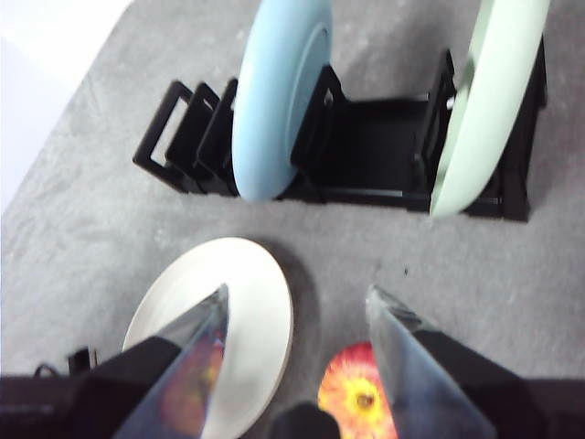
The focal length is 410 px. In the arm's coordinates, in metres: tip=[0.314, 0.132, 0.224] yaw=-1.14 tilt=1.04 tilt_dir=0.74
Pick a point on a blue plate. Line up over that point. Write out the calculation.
Blue plate: at (278, 101)
Going straight down, the gripper lands at: (433, 407)
Offset right in the image ≈ -0.044 m
Offset up in the image ≈ 0.173 m
Image right, in the arm's axes = (cos(yaw), sin(yaw)) = (cos(-1.14), sin(-1.14)) = (0.418, -0.909)
Image up, in the arm's axes = (-sin(yaw), cos(yaw)) = (0.909, 0.418)
Move = offset right × image right + offset up × image up = -0.044 × (0.418, -0.909) + 0.173 × (0.909, 0.418) = (0.139, 0.112) m
Goal = tip + move = (0.314, 0.132) + (0.139, 0.112) = (0.453, 0.244) m
Distance to move = √(0.139² + 0.112²) = 0.179 m
Lined up before moving (within 0.02 m)? 0.179 ≥ 0.02, so no
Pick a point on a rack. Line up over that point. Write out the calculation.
Rack: at (366, 137)
Going straight down, the gripper lands at: (433, 407)
Offset right in the image ≈ -0.020 m
Offset up in the image ≈ 0.250 m
Image right, in the arm's axes = (cos(yaw), sin(yaw)) = (cos(-1.14), sin(-1.14)) = (0.418, -0.909)
Image up, in the arm's axes = (-sin(yaw), cos(yaw)) = (0.909, 0.418)
Move = offset right × image right + offset up × image up = -0.020 × (0.418, -0.909) + 0.250 × (0.909, 0.418) = (0.219, 0.123) m
Goal = tip + move = (0.314, 0.132) + (0.219, 0.123) = (0.533, 0.255) m
Distance to move = √(0.219² + 0.123²) = 0.251 m
Lined up before moving (within 0.02 m)? 0.251 ≥ 0.02, so no
